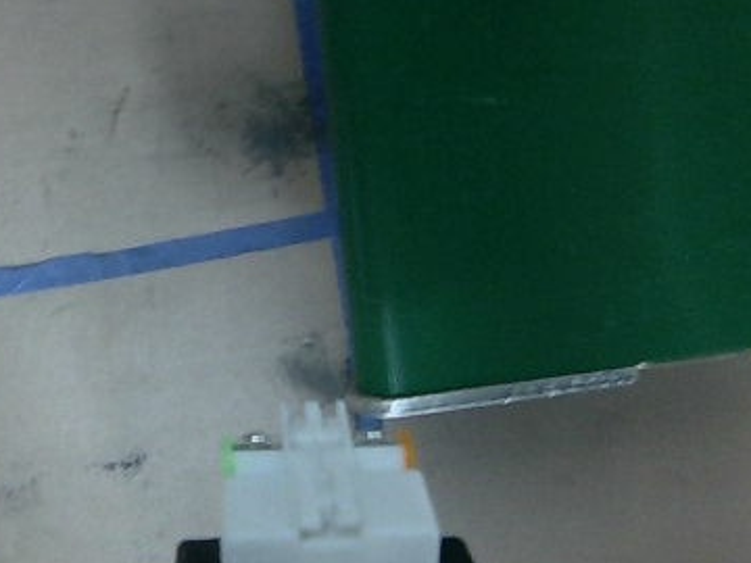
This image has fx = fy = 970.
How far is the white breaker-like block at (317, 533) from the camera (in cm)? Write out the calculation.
True size: about 2.9 cm
Opposite edges: (223, 544), (434, 521)
Size in the image = sqrt((434 - 223)^2 + (544 - 521)^2) = 212 px
Distance = focal length * true size / size in the image = 970 * 2.9 / 212 = 13.3 cm
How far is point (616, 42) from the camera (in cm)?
26.0
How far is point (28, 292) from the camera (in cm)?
34.4
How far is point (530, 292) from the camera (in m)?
0.272
